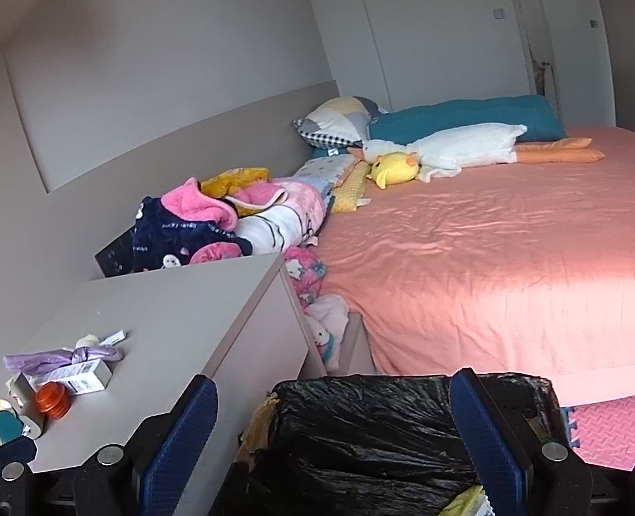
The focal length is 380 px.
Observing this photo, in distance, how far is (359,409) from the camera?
1.279 feet

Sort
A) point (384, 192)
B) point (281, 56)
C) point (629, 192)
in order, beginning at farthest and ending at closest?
point (281, 56) > point (384, 192) > point (629, 192)

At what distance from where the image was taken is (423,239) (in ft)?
3.439

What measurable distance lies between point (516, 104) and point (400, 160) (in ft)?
2.691

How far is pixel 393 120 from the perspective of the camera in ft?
6.255

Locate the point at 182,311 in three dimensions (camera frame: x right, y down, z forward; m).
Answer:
(-0.179, 0.068, 0.467)

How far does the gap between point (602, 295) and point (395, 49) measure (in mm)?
2510

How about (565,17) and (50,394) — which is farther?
(565,17)

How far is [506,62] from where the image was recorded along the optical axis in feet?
7.738

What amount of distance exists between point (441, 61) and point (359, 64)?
0.642m

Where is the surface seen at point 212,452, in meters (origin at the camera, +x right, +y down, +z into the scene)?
(-0.108, 0.194, 0.331)

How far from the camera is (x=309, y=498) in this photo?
15.77 inches

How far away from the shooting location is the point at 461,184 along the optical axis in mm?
1349

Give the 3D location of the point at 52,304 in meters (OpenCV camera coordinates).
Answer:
(-0.548, 0.086, 0.624)

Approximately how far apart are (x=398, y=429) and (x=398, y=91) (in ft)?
9.242

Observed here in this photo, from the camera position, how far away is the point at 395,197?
4.570 feet

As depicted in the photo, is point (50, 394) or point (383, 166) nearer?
point (50, 394)

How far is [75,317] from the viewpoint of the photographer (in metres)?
0.566

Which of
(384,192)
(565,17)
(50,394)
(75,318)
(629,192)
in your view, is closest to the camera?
(50,394)

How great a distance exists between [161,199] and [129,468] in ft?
2.640

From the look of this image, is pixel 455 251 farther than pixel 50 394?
Yes

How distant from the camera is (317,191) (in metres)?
1.227

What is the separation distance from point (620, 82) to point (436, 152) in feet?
7.096
